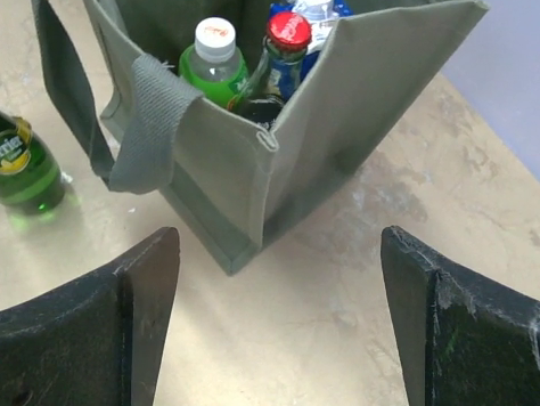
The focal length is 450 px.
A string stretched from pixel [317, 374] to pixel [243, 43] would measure 0.376 meters.
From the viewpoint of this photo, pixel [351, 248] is 0.523 meters away.
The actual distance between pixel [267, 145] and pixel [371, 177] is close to 0.359 meters.
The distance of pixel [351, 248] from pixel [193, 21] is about 0.299 meters.
